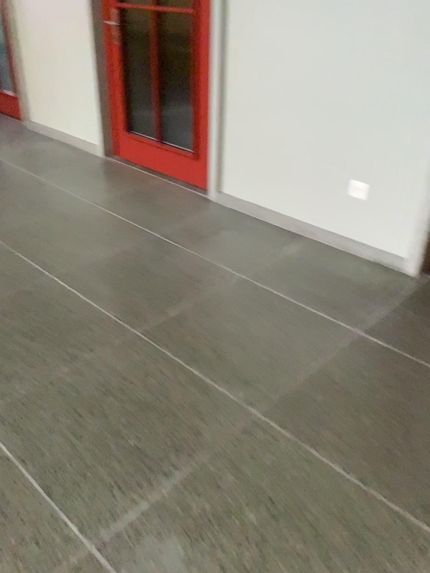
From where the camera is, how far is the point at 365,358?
2.08 metres

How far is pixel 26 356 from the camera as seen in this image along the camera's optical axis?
2.05 metres

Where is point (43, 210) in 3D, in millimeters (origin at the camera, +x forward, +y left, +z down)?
(3299, 1102, -484)

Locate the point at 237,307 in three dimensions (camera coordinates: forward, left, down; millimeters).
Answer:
(2373, -102, 99)

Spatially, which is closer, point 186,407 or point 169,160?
point 186,407

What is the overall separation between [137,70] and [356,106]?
2.06 metres

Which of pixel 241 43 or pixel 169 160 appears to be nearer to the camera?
pixel 241 43

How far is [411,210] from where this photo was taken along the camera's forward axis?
8.37 ft

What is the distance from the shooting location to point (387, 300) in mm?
2454

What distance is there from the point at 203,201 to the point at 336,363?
1.79 m

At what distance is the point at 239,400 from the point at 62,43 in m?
3.57

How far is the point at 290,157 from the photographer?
2974 millimetres

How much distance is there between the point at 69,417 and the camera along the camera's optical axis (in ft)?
5.82

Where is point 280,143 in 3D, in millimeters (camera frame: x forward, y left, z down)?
(2983, -383, -834)

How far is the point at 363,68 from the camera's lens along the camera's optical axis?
2.48m

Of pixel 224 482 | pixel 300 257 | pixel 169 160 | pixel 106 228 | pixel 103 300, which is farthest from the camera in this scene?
pixel 169 160

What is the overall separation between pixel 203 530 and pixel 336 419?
2.05 feet

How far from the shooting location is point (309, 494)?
153 centimetres

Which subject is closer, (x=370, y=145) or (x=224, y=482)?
(x=224, y=482)

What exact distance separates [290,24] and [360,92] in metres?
0.54

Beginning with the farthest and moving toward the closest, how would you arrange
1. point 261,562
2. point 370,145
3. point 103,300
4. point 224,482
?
1. point 370,145
2. point 103,300
3. point 224,482
4. point 261,562

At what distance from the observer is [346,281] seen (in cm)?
261

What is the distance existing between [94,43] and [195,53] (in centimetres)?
105
